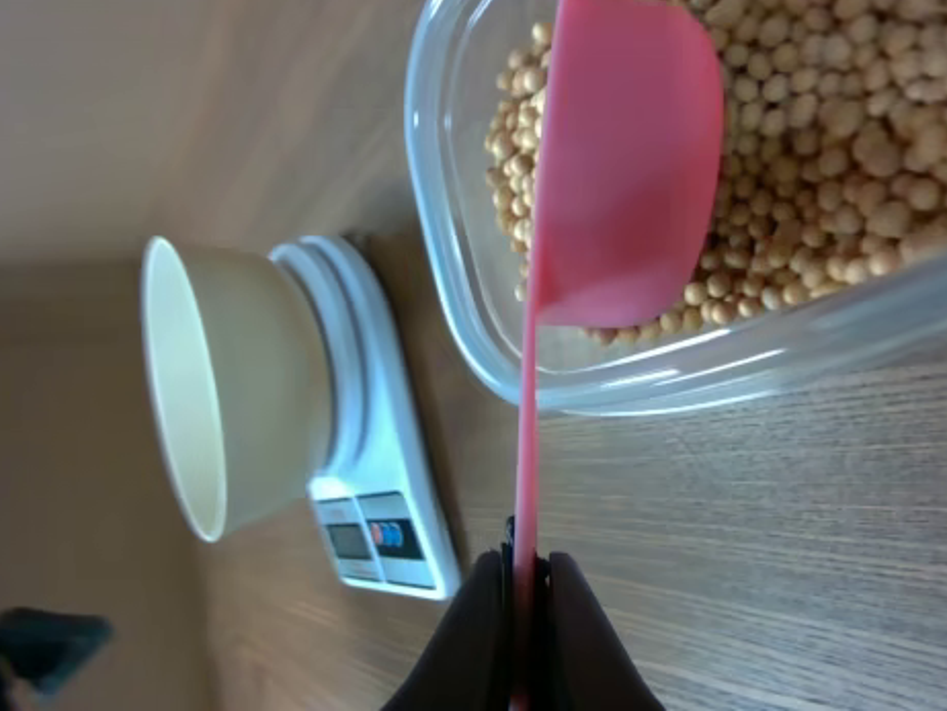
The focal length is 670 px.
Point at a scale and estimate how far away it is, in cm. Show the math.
Pixel: (374, 498)
Edge pixels: (305, 237), (399, 592)
Apparent size = sqrt((399 - 305)^2 + (592 - 237)^2) = 367 px
Real size: about 21.1 cm
Depth = focal length * real size / apparent size = 670 * 21.1 / 367 = 38.5 cm
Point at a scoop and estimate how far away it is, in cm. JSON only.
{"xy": [632, 99], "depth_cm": 11.8}
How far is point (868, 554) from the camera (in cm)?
17.6
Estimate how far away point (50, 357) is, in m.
0.966
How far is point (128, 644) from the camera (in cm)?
96.5
